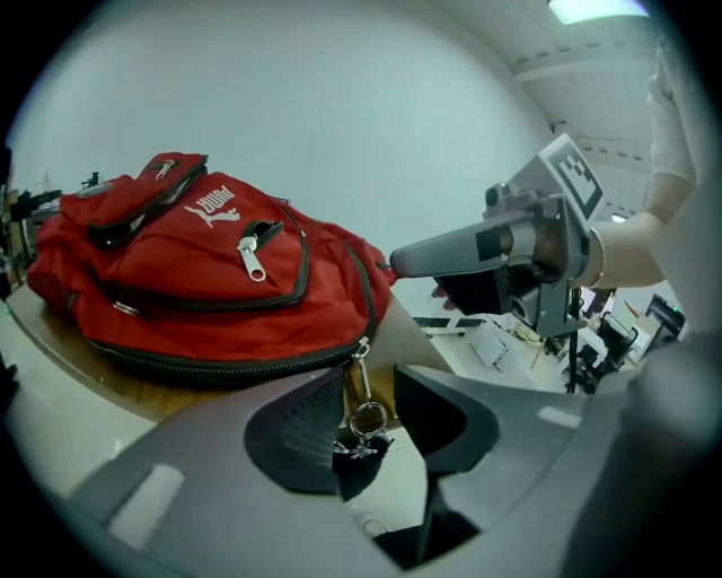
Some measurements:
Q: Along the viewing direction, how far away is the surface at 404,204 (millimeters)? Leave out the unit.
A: 984
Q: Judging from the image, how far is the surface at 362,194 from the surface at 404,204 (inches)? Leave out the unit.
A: 10.8
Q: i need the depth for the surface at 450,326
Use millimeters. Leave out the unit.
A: 1515
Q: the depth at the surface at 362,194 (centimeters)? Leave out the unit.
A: 89.5
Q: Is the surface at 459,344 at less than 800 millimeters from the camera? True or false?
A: false
